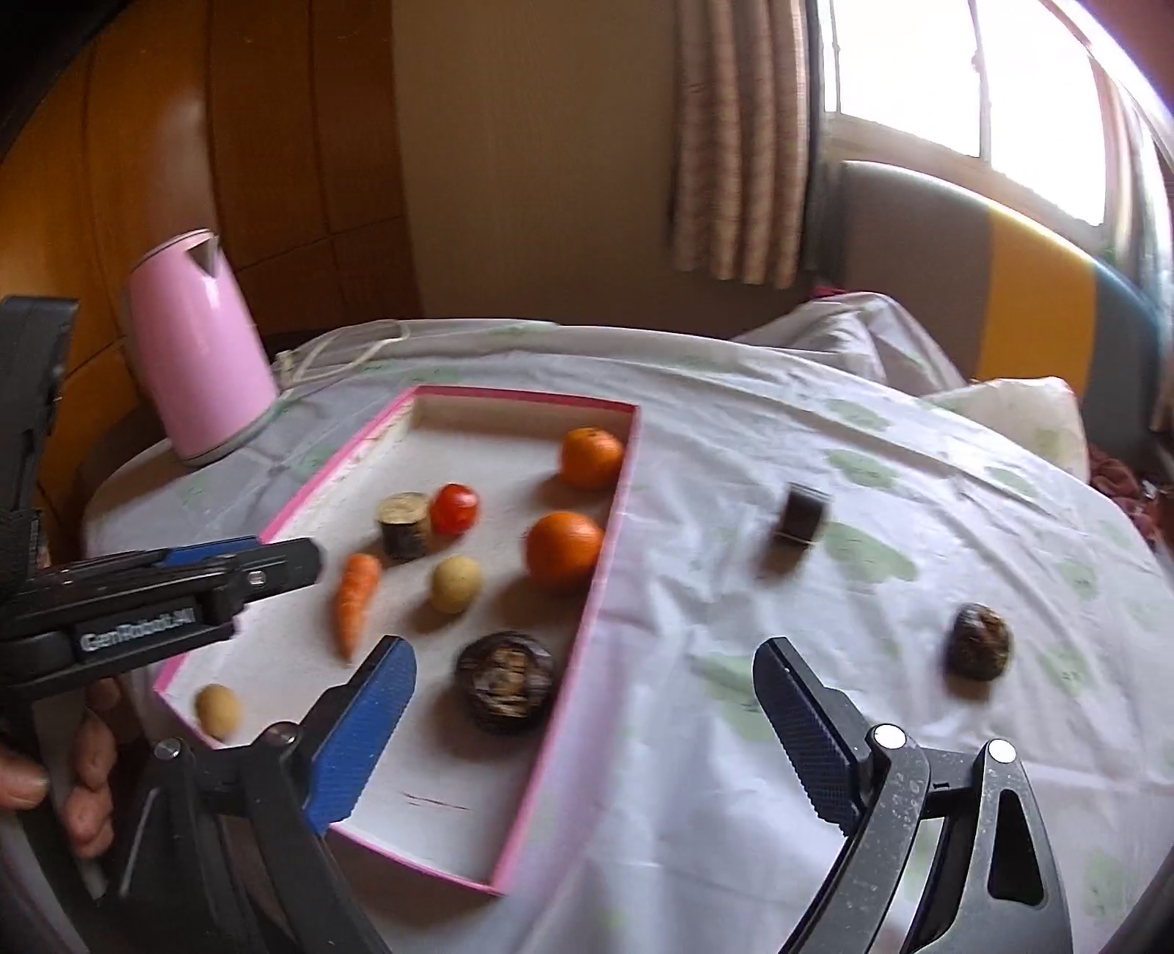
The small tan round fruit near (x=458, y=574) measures 0.024 m across.
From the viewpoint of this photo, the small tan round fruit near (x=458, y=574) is 0.205 m away.
